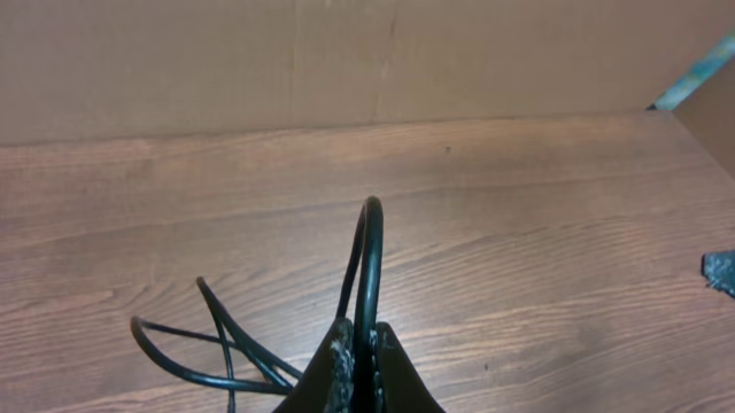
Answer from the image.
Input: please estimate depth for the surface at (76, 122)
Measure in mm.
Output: Roughly 543 mm
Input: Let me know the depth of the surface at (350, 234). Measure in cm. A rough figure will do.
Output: Roughly 55 cm
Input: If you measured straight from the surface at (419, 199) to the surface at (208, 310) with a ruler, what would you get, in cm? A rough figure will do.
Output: Roughly 35 cm
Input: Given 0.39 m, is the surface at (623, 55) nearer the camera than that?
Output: No
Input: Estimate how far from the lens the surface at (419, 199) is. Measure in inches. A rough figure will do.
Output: Roughly 24 in
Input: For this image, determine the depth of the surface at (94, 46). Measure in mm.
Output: Roughly 463 mm
